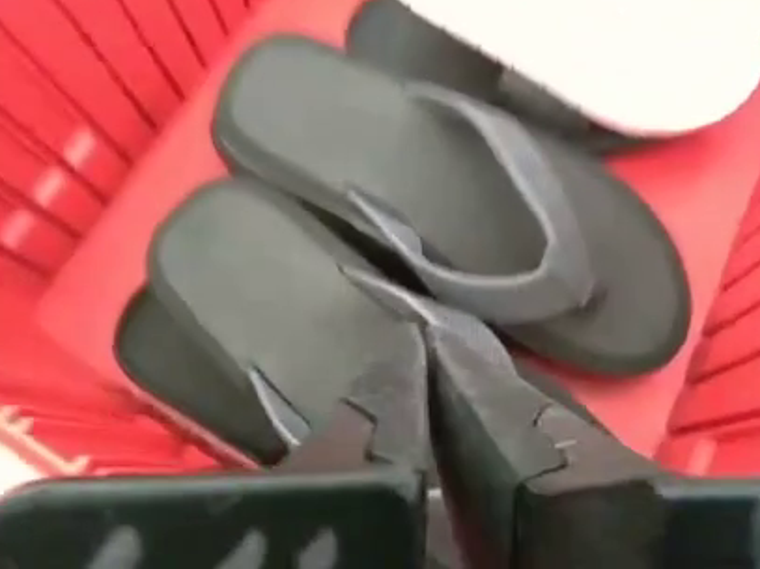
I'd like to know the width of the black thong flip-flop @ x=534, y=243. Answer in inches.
~3.7 inches
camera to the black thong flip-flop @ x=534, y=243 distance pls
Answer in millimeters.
~299 millimeters
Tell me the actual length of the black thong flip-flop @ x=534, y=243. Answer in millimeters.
~285 millimeters
